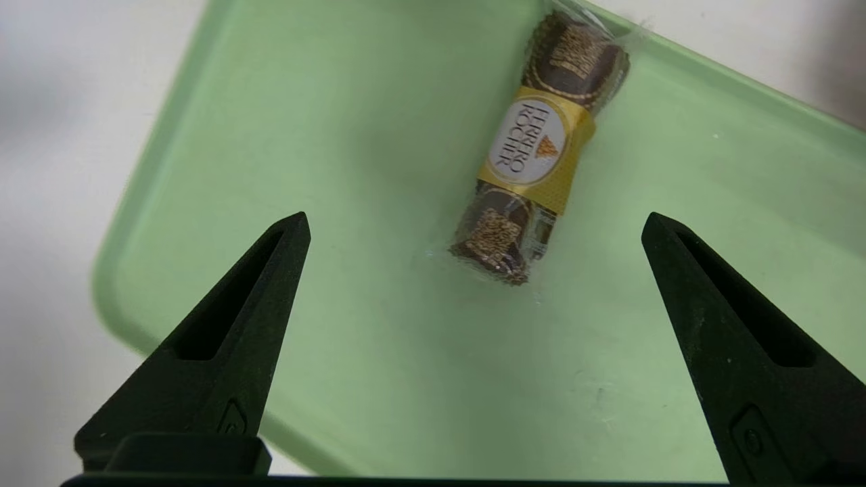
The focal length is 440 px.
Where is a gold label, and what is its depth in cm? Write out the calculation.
Position in the image: (545, 132)
Edges: (520, 194), (563, 99)
Size in the image = sqrt((563 - 520)^2 + (194 - 99)^2) = 104 px
Physical size: about 4.2 cm
Depth = focal length * physical size / size in the image = 440 * 4.2 / 104 = 17.8 cm
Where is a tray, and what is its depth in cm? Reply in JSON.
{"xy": [446, 379], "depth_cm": 22.5}
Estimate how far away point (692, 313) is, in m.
0.093
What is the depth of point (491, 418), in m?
0.222
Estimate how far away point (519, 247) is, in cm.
18.6
